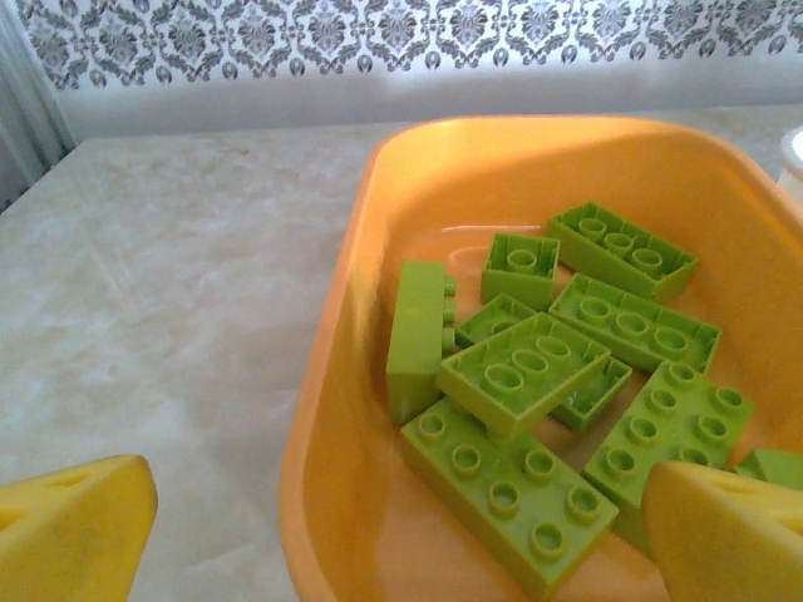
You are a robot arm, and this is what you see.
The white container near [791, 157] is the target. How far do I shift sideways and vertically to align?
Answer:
You point straight at the white container near [791, 157] after moving 17.2 centimeters to the right and 3.6 centimeters up.
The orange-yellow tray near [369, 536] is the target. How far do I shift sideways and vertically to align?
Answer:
You point straight at the orange-yellow tray near [369, 536] after moving 0.8 centimeters to the left and 6.0 centimeters down.
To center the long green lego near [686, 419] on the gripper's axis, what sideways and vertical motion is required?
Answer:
To center the long green lego near [686, 419] on the tool axis, the gripper moves 9.6 centimeters to the right and 3.3 centimeters down.
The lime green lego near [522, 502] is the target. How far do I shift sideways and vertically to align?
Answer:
You point straight at the lime green lego near [522, 502] after moving 3.7 centimeters to the right and 4.4 centimeters down.
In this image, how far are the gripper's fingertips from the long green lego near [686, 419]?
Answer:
The distance separating the long green lego near [686, 419] from the fingertips is 11.8 centimeters.
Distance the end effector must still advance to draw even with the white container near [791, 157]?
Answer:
Along the gripper's pointing direction, the white container near [791, 157] lies ahead of the fingertips by 15.2 centimeters.
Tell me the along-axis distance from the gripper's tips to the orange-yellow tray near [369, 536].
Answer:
The fingertips would draw even with the orange-yellow tray near [369, 536] after a forward move of 3.7 centimeters.
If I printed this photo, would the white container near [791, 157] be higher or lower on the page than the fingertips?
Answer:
The white container near [791, 157] is higher in the photo.
